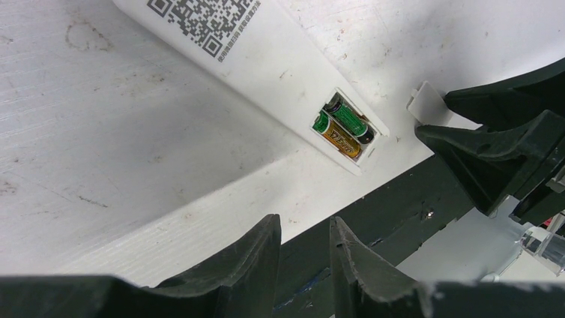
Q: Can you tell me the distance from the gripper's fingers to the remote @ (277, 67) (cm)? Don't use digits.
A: seven centimetres
